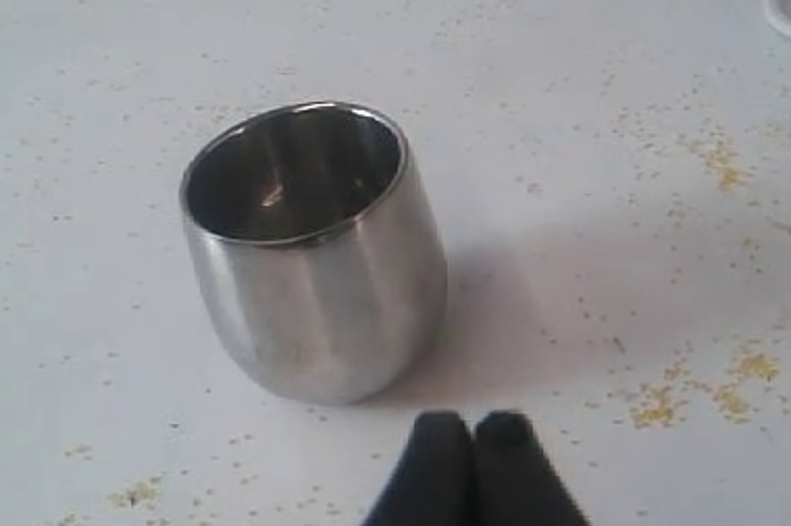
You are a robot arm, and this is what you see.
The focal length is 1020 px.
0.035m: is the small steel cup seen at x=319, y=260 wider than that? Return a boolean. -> true
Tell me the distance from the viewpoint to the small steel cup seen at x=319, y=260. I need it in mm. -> 271
